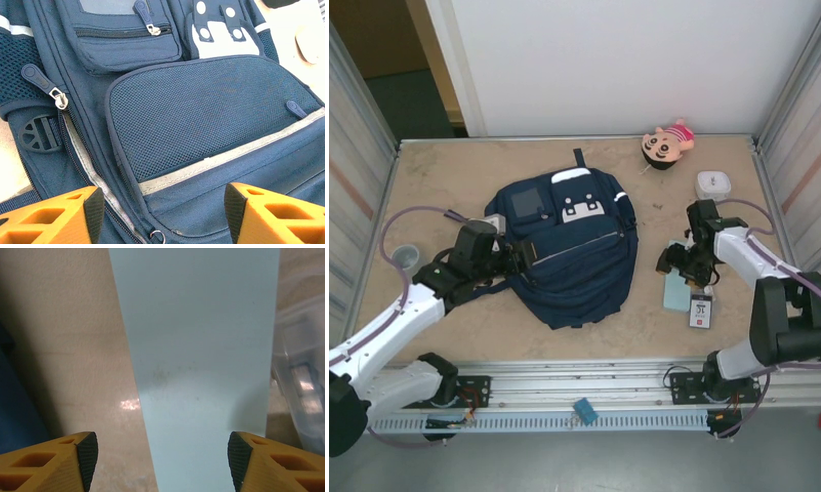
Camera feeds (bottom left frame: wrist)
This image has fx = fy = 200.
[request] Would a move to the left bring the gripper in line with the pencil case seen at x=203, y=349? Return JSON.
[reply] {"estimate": false}
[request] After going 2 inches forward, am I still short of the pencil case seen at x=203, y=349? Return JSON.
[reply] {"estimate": false}
